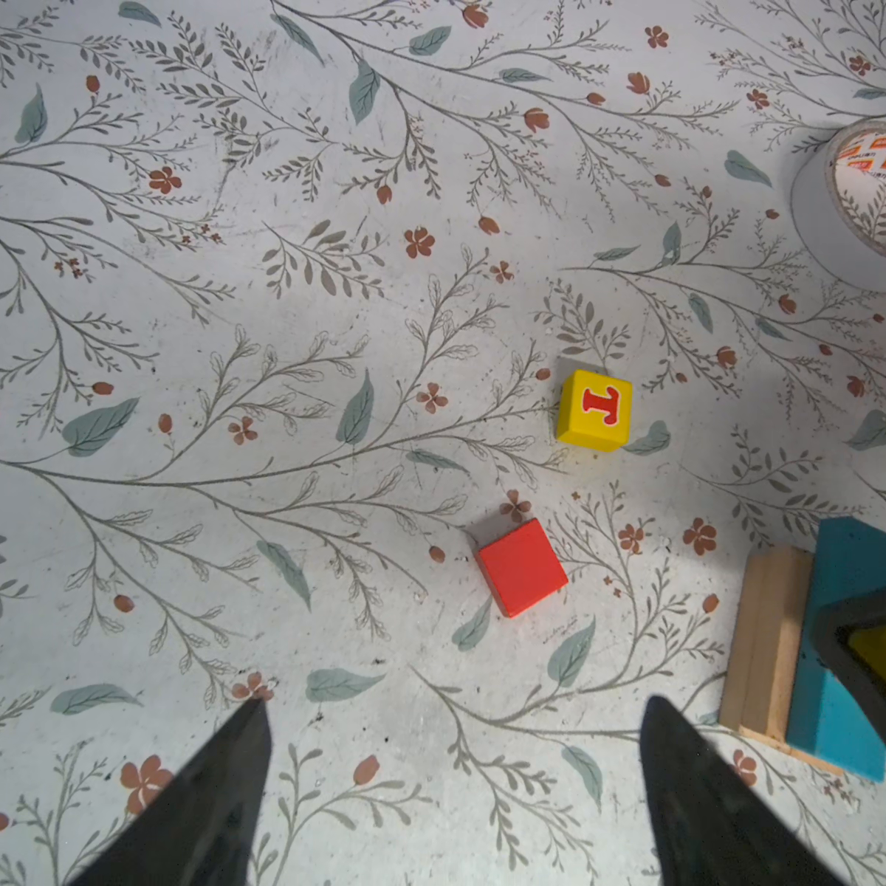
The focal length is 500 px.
Operator: A speaker who always confuses left and right asks for 'the left one' of the red cube at (524, 574) and the tape roll at (878, 213) in this picture. Which do they actually want, the red cube at (524, 574) or the tape roll at (878, 213)?
Options: the tape roll | the red cube
Robot: the tape roll
Operator: Quick one, camera's view: which side of the tape roll at (878, 213) is farther from the gripper, right or left?
Options: left | right
Robot: right
Operator: With two side-by-side cameras at this spot, which would have the bigger pixel offset between views: the red cube at (524, 574) or the tape roll at (878, 213)?
Options: the red cube | the tape roll
Robot: the red cube
Operator: Subtracting the camera distance of the tape roll at (878, 213) from that of the red cube at (524, 574), is the result negative or positive?
Options: negative | positive
Robot: negative
